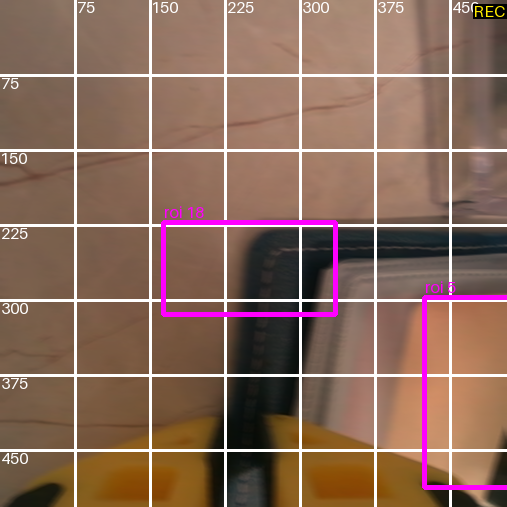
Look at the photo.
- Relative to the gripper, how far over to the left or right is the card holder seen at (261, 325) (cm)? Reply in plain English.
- My estimate is 0.4 cm right.
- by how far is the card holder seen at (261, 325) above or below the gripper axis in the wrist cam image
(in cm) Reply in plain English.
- That's 2.6 cm up, gripper frame.
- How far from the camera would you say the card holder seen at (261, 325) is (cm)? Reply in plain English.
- 8.5 cm.
